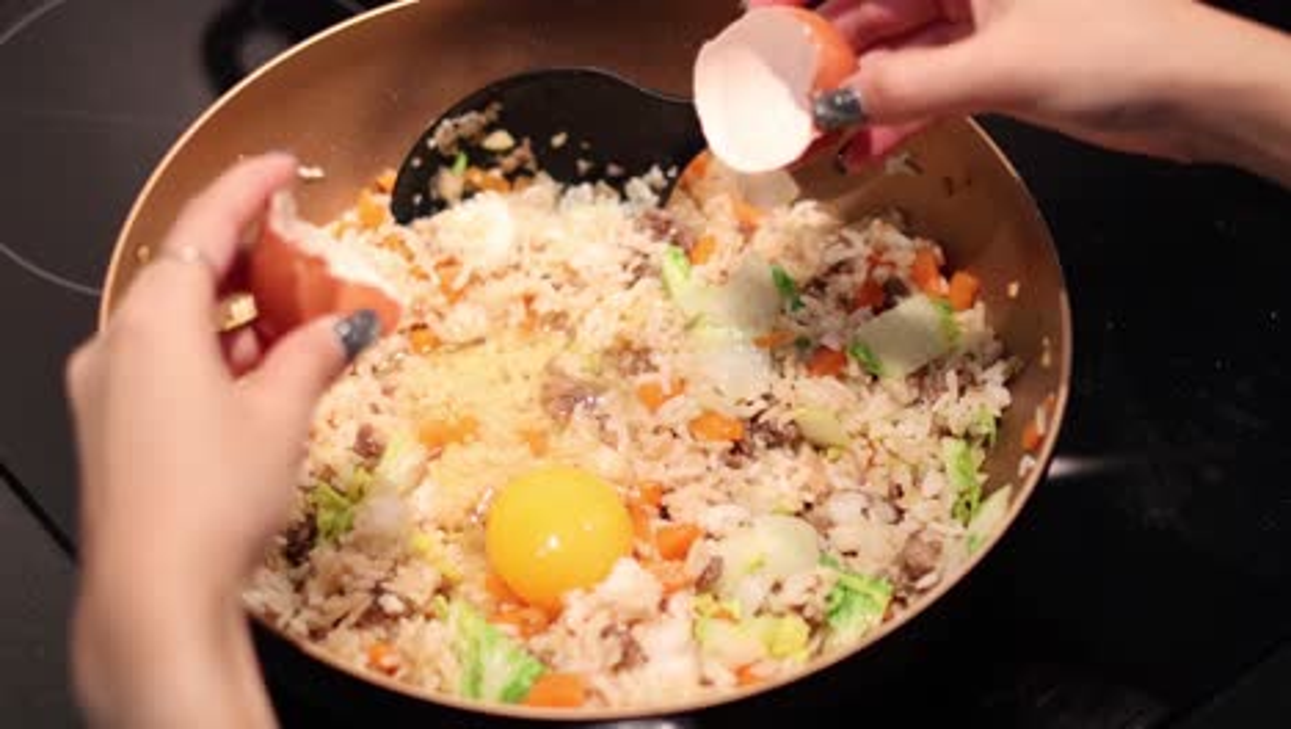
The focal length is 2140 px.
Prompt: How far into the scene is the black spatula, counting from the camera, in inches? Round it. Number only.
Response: 28

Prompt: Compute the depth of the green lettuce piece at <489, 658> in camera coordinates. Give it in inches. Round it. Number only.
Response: 23

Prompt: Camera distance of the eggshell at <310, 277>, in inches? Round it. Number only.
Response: 21

